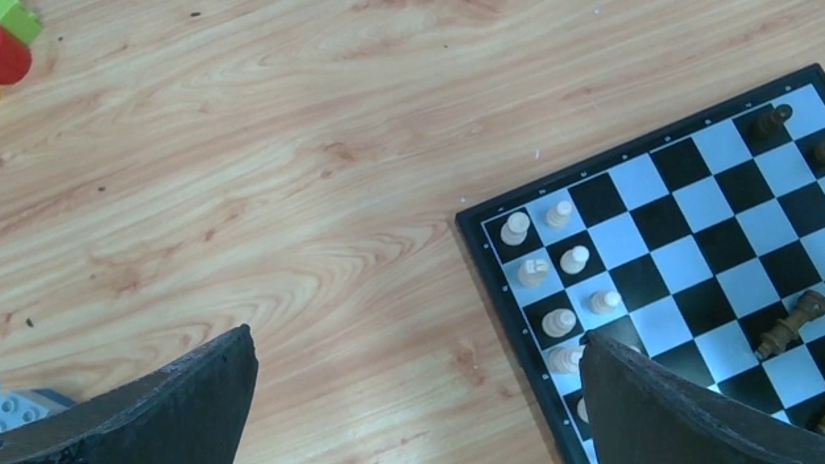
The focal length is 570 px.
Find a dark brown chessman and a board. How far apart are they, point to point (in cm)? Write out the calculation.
Dark brown chessman: at (813, 305), depth ≈ 35.6 cm
Board: at (721, 226), depth ≈ 38.6 cm
Gap in the image plane ≈ 6.8 cm
Depth gap = 38.6 - 35.6 = 3.0 cm
Total distance = √(gap in the image plane² + depth gap²) = √(6.8² + 3.0²) = 7.4 cm
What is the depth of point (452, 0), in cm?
44.3
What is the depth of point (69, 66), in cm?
44.8
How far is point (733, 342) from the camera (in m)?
0.371
